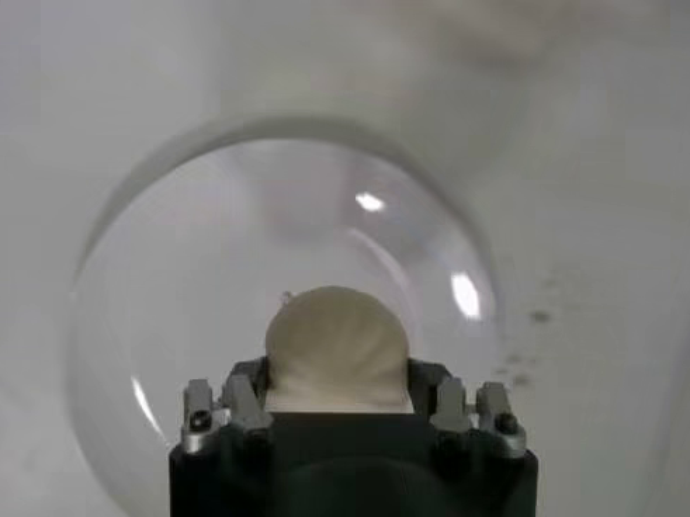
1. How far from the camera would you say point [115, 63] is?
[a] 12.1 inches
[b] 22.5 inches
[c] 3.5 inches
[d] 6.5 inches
[a]
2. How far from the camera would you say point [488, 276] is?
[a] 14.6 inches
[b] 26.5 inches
[a]
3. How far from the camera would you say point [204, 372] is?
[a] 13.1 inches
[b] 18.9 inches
[a]
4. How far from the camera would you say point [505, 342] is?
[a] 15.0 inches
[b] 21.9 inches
[a]
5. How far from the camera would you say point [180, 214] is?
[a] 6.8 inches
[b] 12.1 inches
[b]
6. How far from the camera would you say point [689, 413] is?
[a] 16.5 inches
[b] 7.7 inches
[a]
